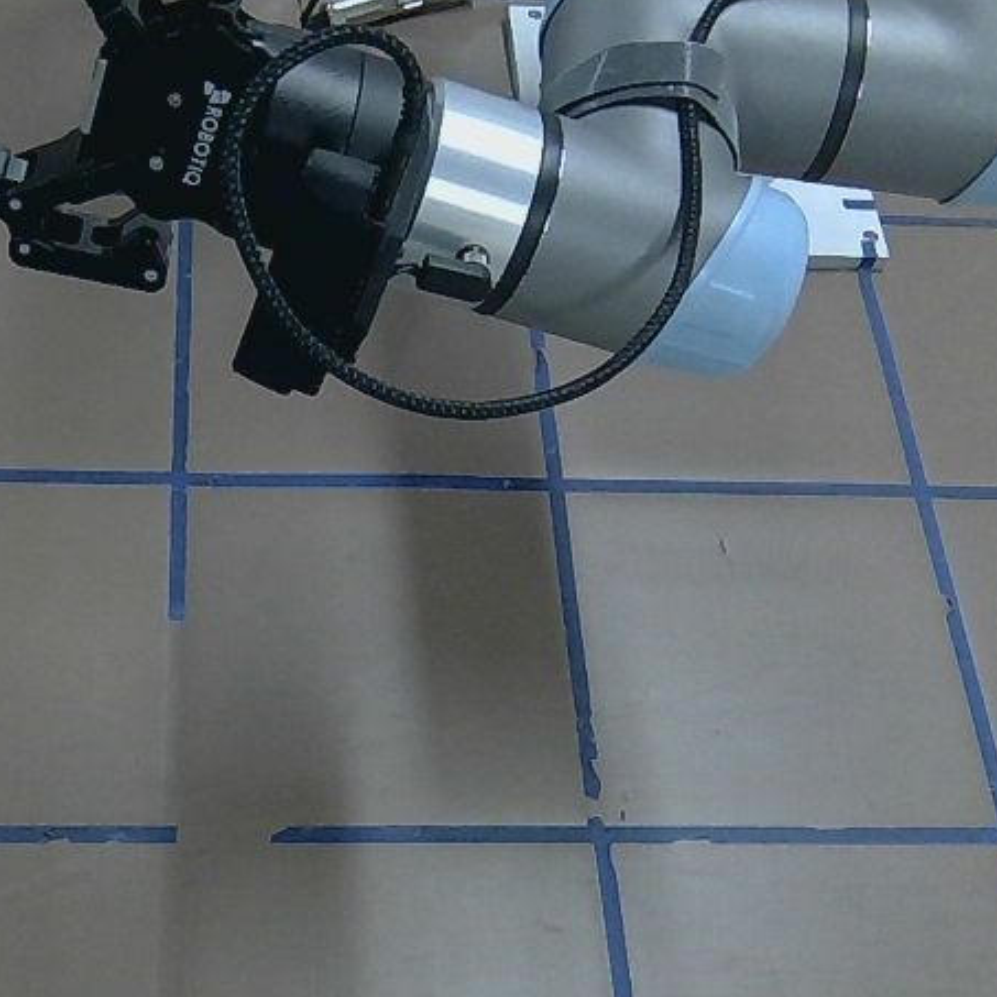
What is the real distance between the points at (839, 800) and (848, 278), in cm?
40.0
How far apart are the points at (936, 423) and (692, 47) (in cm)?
53.5
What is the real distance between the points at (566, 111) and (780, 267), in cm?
10.5
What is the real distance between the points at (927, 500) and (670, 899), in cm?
33.5
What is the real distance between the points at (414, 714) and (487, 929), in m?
0.135
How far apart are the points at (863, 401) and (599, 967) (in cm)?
44.8
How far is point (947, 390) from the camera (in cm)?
103.3
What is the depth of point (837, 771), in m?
0.891
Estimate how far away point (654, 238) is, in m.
0.539
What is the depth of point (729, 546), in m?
0.959
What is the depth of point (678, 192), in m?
0.543
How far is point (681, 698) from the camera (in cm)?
90.8
